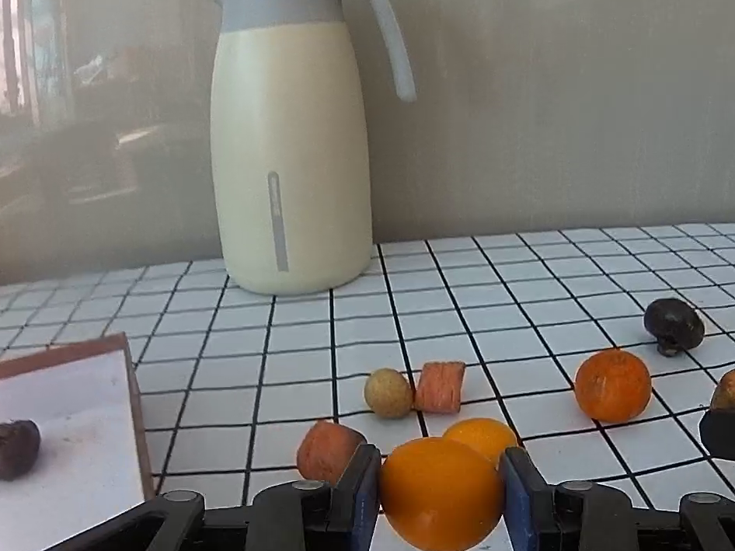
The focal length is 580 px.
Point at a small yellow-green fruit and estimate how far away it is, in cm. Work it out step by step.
Pixel: (388, 392)
Endpoints: (388, 368), (388, 418)
Apparent size = 418 - 368 = 50 px
True size ≈ 2.7 cm
Distance from the camera = focal length * true size / apparent size = 580 * 2.7 / 50 = 31.3 cm
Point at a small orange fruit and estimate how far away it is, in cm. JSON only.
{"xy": [440, 490], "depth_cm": 13.0}
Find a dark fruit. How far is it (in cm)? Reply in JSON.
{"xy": [673, 322], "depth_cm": 35.6}
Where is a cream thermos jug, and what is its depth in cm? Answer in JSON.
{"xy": [288, 136], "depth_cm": 40.6}
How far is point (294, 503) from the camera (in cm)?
9.4
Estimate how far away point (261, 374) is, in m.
0.359
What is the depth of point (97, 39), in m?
0.452
